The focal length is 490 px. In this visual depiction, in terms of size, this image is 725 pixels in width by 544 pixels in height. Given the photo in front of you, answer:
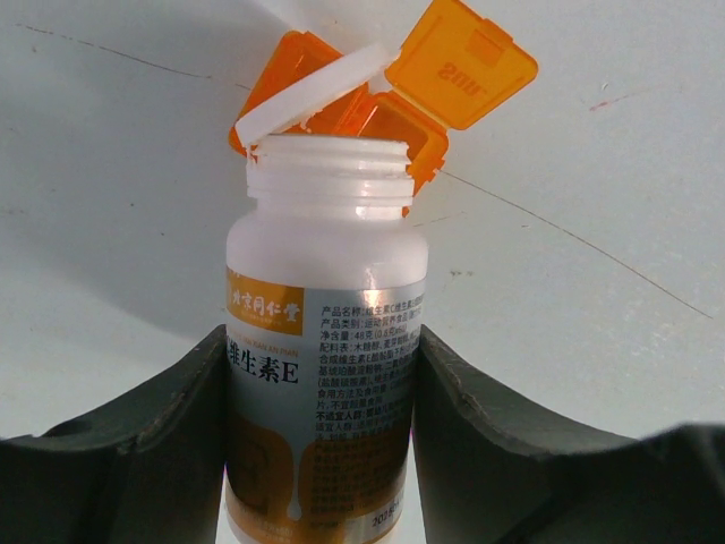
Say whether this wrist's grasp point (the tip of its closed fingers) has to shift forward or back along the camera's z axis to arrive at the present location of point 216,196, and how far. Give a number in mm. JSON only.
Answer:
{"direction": "forward", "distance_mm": 22}

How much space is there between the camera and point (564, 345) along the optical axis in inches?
7.47

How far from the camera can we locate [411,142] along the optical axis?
145mm

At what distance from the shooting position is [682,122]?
0.538ft

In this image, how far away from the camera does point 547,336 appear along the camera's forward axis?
0.619ft

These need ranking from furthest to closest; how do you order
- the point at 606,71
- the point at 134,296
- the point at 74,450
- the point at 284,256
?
the point at 134,296
the point at 606,71
the point at 284,256
the point at 74,450

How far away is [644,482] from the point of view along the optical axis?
0.144 feet

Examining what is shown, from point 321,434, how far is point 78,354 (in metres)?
0.137

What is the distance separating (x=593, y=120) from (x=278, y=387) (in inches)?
5.24

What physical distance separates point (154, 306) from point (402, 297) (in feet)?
0.386

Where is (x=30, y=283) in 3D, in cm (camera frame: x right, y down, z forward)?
(-13.0, 0.5, 18.1)

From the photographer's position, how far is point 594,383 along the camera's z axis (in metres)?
0.195

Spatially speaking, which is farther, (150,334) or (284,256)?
(150,334)

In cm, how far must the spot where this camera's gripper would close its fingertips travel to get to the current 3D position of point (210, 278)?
5.9

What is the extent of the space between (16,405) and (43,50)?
14.5 centimetres

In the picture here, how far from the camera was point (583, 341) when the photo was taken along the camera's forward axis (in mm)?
189

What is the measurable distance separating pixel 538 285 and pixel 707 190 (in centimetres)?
6.3

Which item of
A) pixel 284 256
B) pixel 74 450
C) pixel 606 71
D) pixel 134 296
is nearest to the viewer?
pixel 74 450

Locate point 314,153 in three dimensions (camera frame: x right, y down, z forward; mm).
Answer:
(-10, -24, 98)

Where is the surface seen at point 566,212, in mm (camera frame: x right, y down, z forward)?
(71, -21, 173)

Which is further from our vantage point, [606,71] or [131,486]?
[606,71]

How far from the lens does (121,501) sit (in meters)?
0.060

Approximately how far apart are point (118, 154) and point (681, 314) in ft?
0.696

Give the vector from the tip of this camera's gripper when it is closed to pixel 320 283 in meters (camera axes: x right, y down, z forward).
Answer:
(0.002, -0.017, -0.050)

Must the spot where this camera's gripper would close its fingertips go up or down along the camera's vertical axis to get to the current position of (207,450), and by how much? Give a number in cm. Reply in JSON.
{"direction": "down", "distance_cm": 1.8}

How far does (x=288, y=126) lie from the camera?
104 mm

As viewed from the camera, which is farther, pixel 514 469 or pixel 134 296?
pixel 134 296
